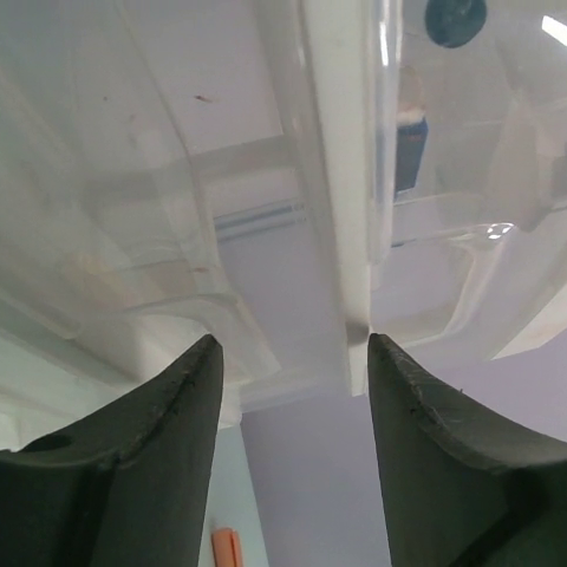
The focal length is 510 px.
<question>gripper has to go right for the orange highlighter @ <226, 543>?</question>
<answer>No.</answer>
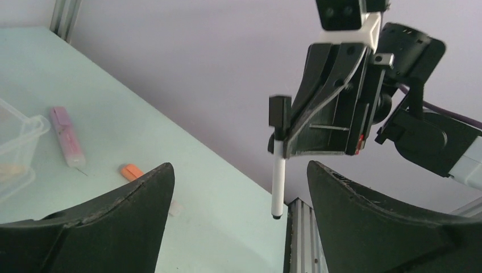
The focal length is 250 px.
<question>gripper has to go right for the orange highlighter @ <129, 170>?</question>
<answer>No.</answer>
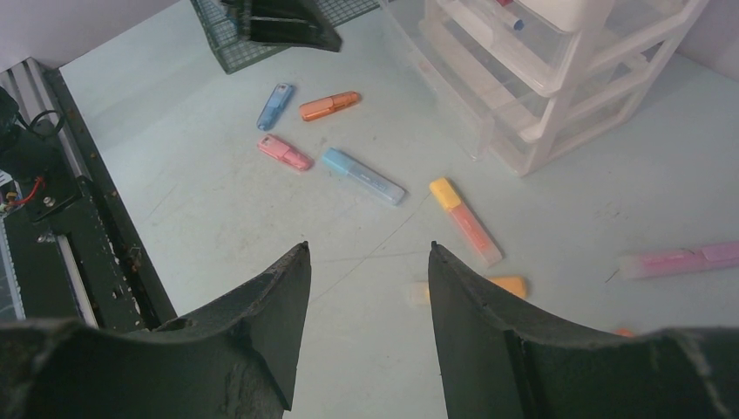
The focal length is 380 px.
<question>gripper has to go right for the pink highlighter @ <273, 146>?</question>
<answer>No.</answer>
